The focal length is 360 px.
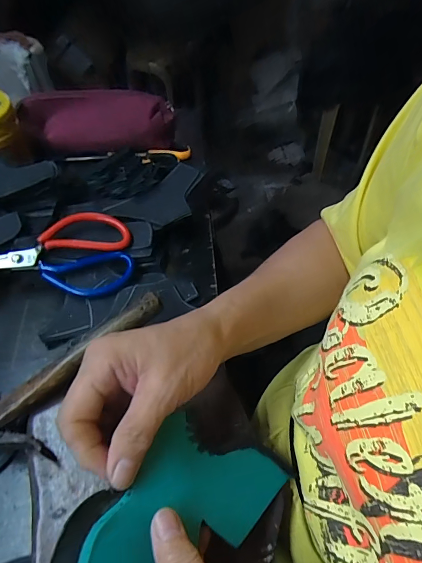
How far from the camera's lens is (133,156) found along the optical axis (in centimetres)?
59.6

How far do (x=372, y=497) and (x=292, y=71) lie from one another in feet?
6.46

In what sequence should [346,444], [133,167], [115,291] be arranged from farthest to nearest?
1. [133,167]
2. [115,291]
3. [346,444]

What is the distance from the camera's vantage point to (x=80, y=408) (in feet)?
0.66

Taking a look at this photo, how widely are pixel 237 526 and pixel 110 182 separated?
44.3 centimetres

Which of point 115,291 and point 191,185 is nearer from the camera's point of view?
point 115,291

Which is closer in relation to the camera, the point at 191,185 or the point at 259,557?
the point at 259,557

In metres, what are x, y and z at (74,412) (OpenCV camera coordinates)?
(-0.075, 0.074, 0.198)

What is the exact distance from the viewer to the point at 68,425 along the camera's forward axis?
0.20 metres

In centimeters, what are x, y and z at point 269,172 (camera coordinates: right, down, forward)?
(29.9, -53.0, 189.4)

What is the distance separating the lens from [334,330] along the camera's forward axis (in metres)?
0.23

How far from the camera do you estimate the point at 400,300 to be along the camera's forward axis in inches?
7.32

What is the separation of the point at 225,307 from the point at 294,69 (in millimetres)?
1846

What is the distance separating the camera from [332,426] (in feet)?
0.68

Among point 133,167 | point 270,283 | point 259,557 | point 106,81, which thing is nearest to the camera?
point 259,557

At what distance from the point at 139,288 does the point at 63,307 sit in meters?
0.08

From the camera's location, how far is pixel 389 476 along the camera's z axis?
0.16 metres

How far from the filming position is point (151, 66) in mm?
1787

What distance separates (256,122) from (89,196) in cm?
161.4

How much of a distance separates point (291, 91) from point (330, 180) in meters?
0.44

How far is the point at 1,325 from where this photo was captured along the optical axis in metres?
0.39

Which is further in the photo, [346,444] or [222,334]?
[222,334]

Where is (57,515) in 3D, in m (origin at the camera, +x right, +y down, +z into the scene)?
(-0.110, 0.169, 0.246)
